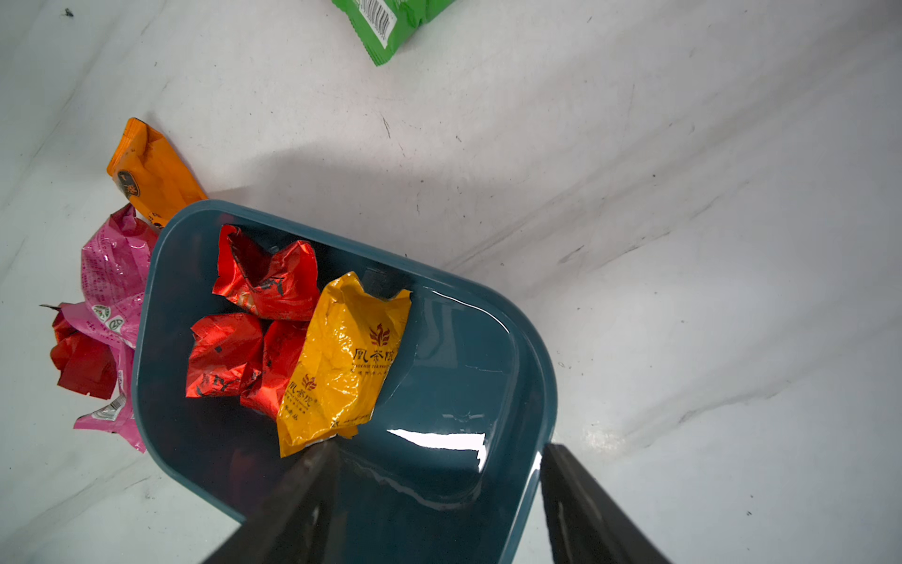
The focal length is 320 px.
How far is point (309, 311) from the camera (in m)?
0.210
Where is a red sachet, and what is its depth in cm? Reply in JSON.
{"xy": [268, 283], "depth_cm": 19.1}
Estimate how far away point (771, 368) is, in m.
0.168
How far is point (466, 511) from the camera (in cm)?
20.5
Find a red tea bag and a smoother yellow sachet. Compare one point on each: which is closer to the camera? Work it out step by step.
Red tea bag: pixel (286, 333), depth: about 21.8 cm
Smoother yellow sachet: pixel (358, 324), depth: about 17.2 cm
Comparison: 17.2 < 21.8
Closer to the camera: smoother yellow sachet
